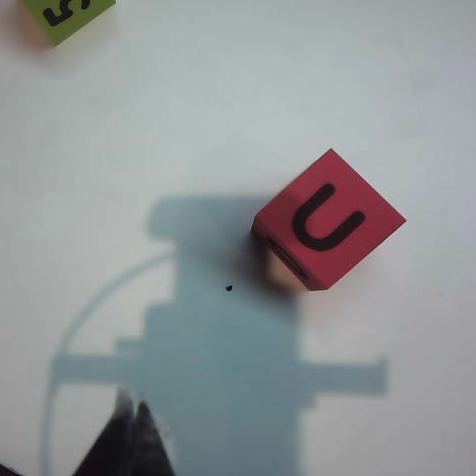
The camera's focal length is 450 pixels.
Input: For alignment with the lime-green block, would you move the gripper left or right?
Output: Left.
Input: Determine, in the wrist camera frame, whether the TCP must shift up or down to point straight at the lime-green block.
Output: The gripper should go up.
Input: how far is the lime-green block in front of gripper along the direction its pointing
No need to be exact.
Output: Looks like 26 cm.
